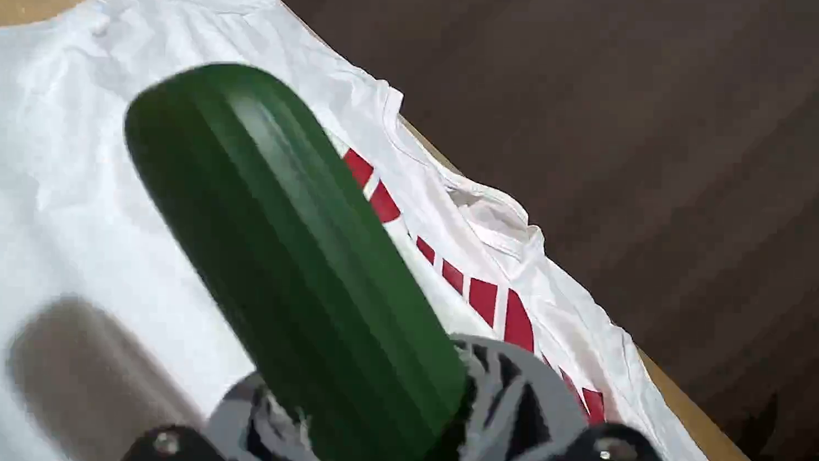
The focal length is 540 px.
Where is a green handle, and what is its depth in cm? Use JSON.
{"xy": [244, 175], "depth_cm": 8.0}
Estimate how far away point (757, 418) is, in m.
1.137
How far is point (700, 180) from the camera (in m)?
1.075
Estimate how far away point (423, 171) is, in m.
0.406
